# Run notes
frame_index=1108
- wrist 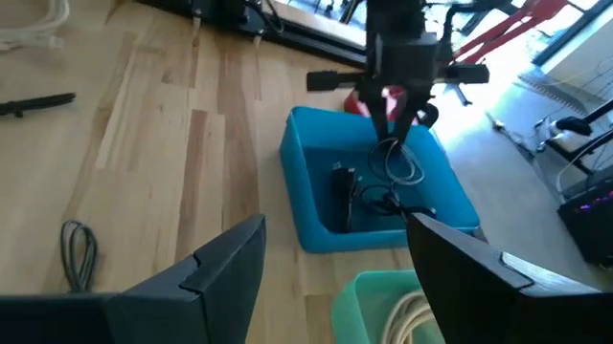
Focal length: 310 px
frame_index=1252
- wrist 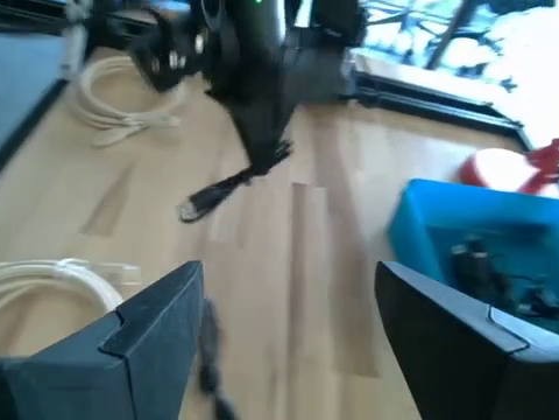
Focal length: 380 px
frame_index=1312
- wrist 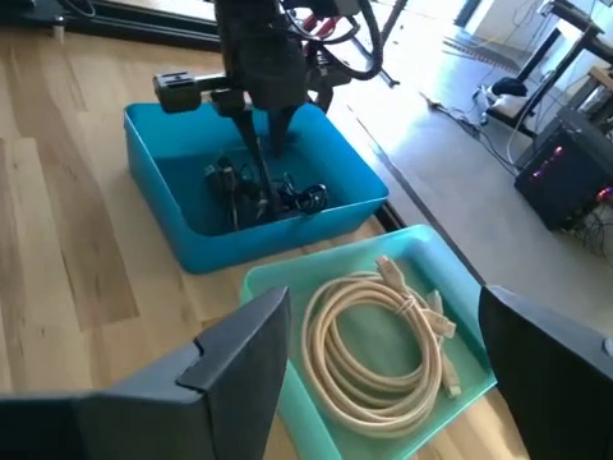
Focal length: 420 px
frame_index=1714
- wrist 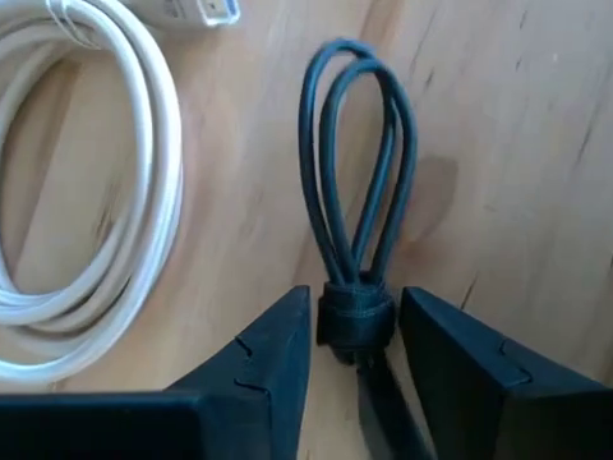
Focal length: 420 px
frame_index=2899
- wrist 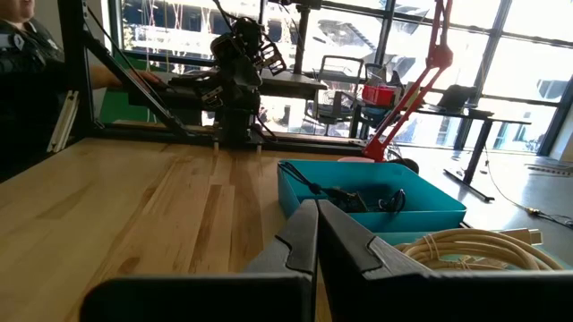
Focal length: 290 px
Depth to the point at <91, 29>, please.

641 millimeters

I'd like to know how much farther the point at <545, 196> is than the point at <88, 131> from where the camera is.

2387 millimeters

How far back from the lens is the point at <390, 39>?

3548 millimeters

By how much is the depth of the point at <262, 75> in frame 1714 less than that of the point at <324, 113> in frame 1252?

466 millimeters

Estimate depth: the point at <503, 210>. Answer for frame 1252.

487 millimeters

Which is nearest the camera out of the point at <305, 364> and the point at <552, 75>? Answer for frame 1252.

the point at <305, 364>

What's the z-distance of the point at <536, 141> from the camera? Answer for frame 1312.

2794 millimeters

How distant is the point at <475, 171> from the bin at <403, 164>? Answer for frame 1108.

2132 millimeters

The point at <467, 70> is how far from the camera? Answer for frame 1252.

2882 millimeters

